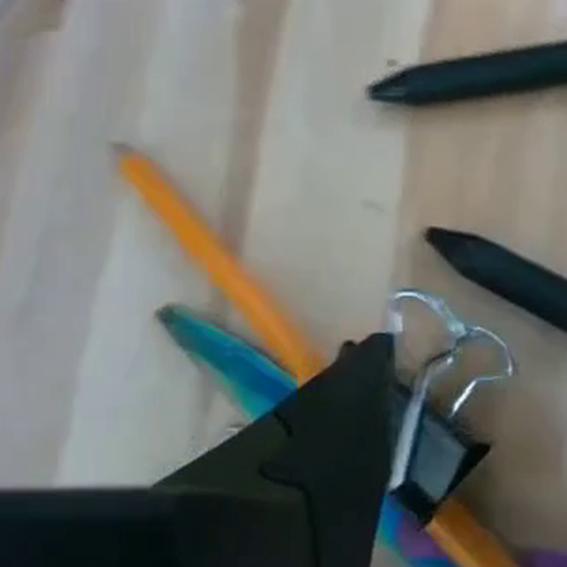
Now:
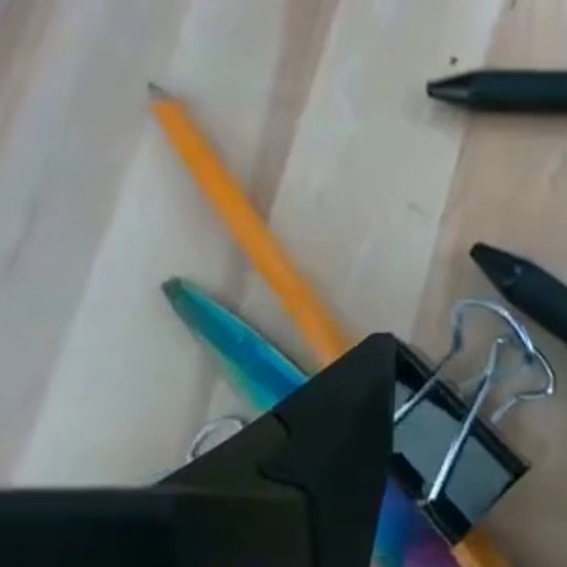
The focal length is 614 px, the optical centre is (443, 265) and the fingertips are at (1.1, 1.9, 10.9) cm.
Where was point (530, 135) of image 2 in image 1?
[469, 119]
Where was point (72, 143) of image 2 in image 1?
[62, 205]
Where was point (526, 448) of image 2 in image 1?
[487, 424]
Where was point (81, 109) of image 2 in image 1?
[66, 173]
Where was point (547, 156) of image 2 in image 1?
[486, 136]
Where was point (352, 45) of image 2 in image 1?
[298, 65]
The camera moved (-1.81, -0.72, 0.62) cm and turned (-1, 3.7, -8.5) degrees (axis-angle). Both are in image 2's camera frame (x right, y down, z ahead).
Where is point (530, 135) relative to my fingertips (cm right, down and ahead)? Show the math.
Same point in image 1: (469, 119)
Lens distortion: small
With the camera's turn undone = (469, 119) rotated by (1, -3.7, 8.5) degrees = (452, 110)
Disparity in x = 452 − 530 = -78 px
Pixels from centre = 452 − 443 = 9 px
Depth = (focal length × move right − pixels from centre × move ahead) ÷ disparity = (614 × (-1.81) − 9 × 0.62) ÷ (-78) = (-1111.34 − 5.58) ÷ (-78) = -1116.92 ÷ (-78) = 14.3 cm
Right of the camera = (x − centre x) × depth ÷ focal length = (530 − 443) × 14.3 ÷ 614 = 2.0 cm
Down from the camera = (y − centre y) × depth ÷ focal length = (135 − 265) × 14.3 ÷ 614 = -3.0 cm
Offset = (right, down, depth) − fingertips = (2.0, -3.0, 14.3) − (1.1, 1.9, 10.9) = (0.9, -4.9, 3.4) cm
Between the fingers? no
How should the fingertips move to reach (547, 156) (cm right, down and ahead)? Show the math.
Same point in image 1: (486, 136)
Lens distortion: small
With the camera's turn undone = (486, 136) rotated by (1, -3.7, 8.5) degrees = (466, 130)
Disparity in x = 466 − 547 = -81 px
Pixels from centre = 466 − 443 = 23 px
Depth = (focal length × move right − pixels from centre × move ahead) ÷ disparity = (614 × (-1.81) − 23 × 0.62) ÷ (-81) = (-1111.34 − 14.26) ÷ (-81) = -1125.6 ÷ (-81) = 13.9 cm
Right of the camera = (x − centre x) × depth ÷ focal length = (547 − 443) × 13.9 ÷ 614 = 2.4 cm
Down from the camera = (y − centre y) × depth ÷ focal length = (156 − 265) × 13.9 ÷ 614 = -2.5 cm
Offset = (right, down, depth) − fingertips = (2.4, -2.5, 13.9) − (1.1, 1.9, 10.9) = (1.3, -4.4, 3.0) cm
Between the fingers? no
